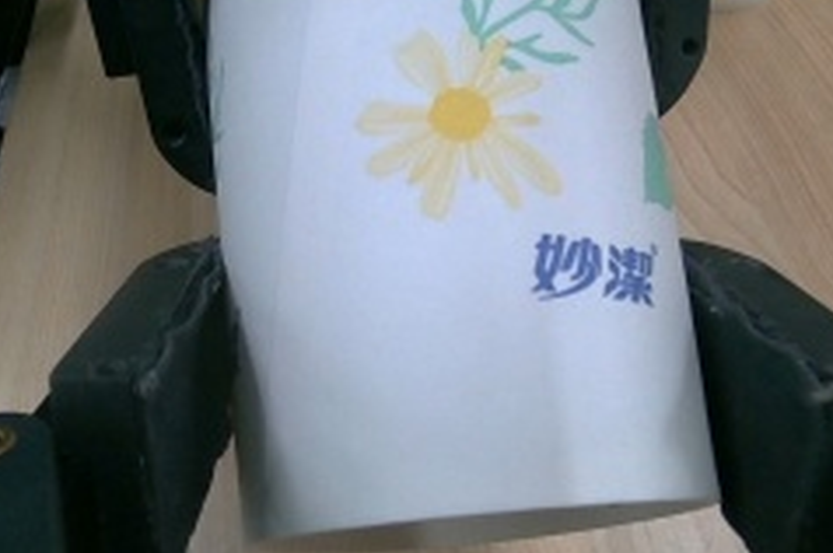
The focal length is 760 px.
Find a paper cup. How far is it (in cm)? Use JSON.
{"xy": [470, 400], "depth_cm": 7.0}
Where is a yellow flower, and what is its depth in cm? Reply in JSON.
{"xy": [453, 134], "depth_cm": 7.6}
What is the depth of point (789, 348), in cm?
7.1
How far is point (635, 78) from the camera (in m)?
0.09
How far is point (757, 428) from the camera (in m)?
0.07
